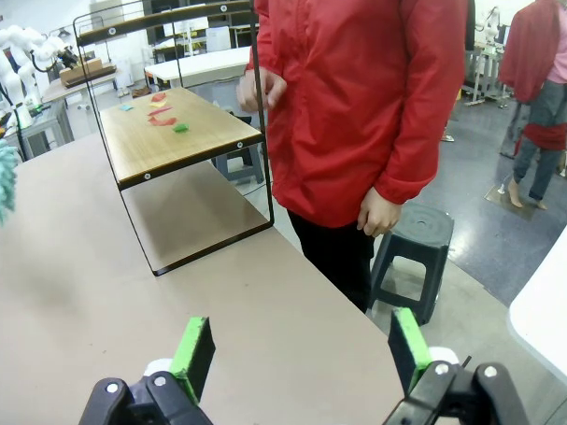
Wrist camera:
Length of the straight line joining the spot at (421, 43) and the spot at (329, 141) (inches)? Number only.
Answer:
9.3
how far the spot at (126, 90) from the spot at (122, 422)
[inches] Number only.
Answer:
228.7
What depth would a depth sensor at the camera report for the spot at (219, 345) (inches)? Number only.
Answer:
14.6
